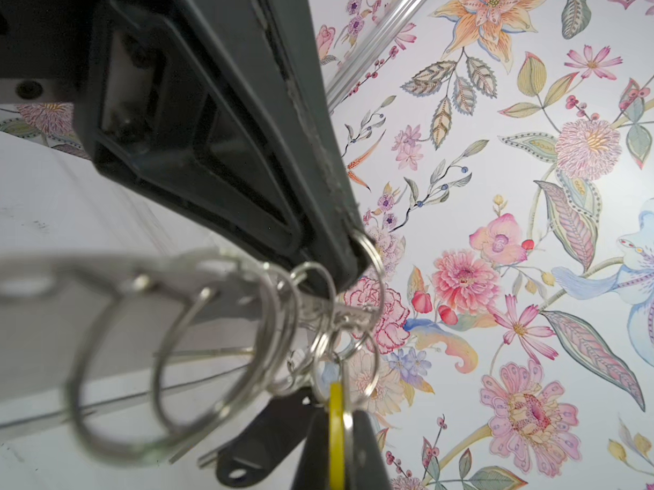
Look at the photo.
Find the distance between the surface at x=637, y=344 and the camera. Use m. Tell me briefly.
The surface at x=637, y=344 is at a depth of 0.510 m.
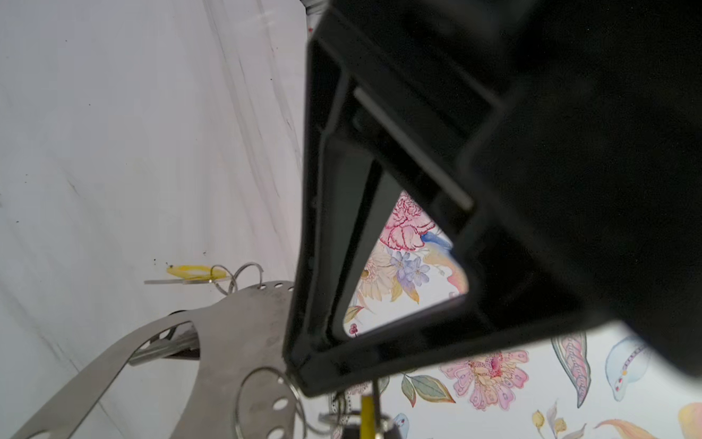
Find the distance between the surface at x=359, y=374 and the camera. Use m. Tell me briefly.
The surface at x=359, y=374 is at a depth of 0.083 m.
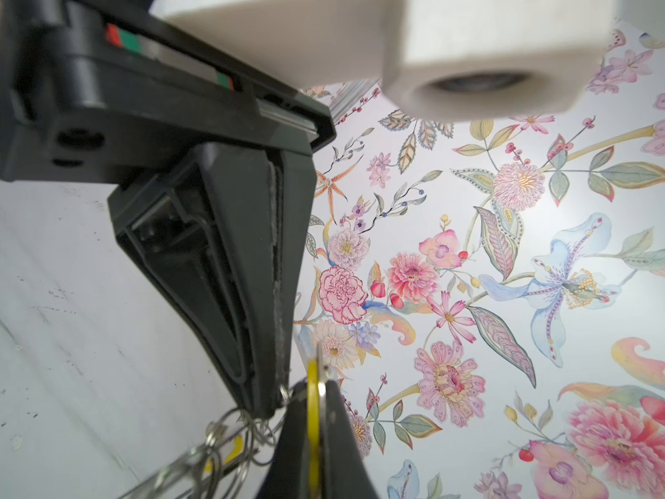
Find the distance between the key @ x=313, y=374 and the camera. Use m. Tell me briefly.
The key @ x=313, y=374 is at a depth of 0.090 m.
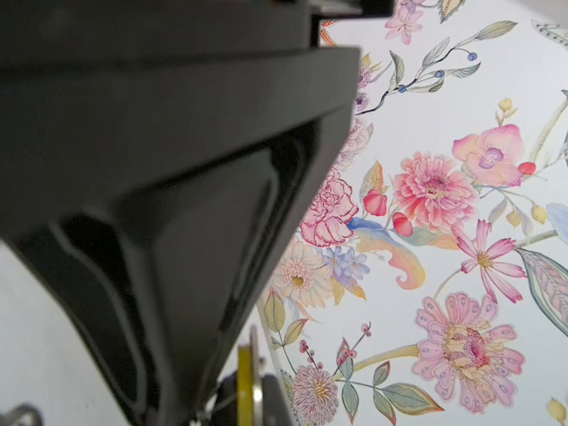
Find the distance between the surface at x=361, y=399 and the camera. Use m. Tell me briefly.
The surface at x=361, y=399 is at a depth of 0.655 m.
